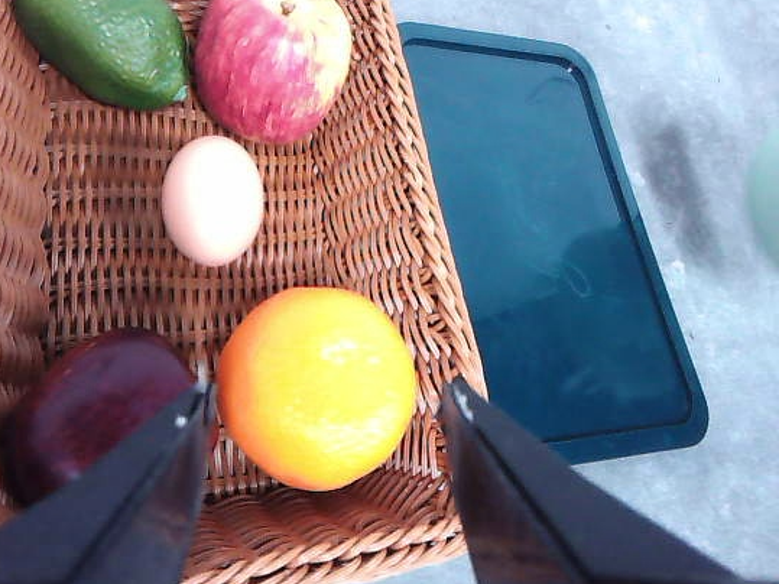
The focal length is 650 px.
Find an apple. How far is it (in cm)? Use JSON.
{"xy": [272, 54], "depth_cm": 27.7}
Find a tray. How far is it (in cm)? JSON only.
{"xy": [549, 258], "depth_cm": 38.7}
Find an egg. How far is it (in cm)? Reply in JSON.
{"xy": [214, 200], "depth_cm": 27.0}
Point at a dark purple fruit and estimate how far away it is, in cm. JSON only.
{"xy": [93, 404], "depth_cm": 20.6}
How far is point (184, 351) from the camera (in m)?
0.282
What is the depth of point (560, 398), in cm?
35.0
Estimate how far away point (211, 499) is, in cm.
26.8
